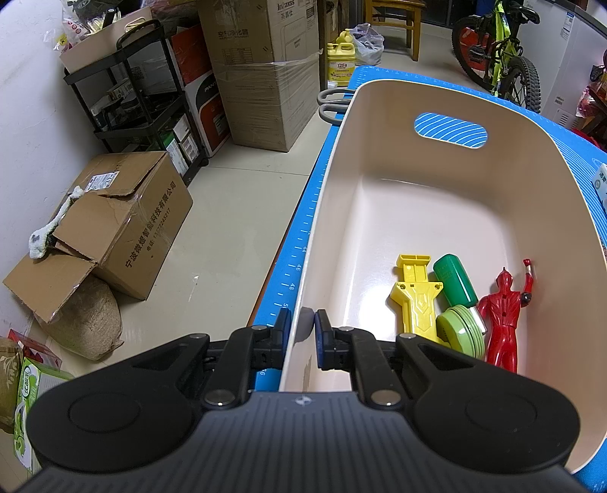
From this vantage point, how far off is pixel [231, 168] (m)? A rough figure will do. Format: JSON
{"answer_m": 1.01}
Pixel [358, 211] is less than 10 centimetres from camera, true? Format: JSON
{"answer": false}
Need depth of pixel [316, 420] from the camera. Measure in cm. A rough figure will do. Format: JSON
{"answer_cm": 5}
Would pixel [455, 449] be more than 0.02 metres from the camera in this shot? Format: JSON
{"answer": true}
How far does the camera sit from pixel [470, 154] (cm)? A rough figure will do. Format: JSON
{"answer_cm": 26}
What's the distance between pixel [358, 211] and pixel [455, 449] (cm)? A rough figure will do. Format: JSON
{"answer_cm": 26}
